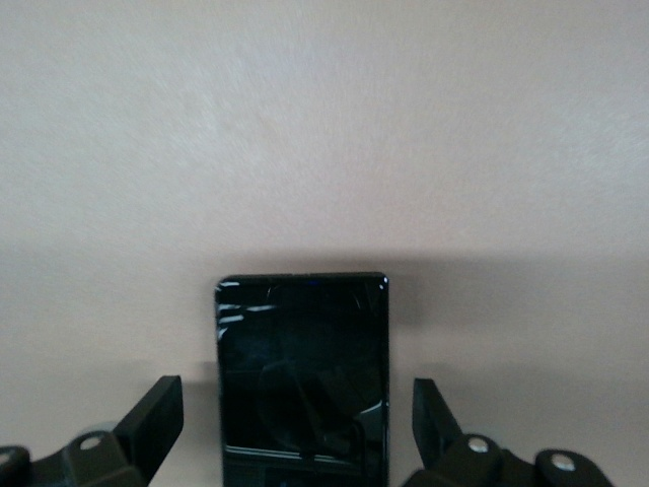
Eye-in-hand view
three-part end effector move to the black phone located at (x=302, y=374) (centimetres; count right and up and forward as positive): (+0.1, +1.0, -0.9)
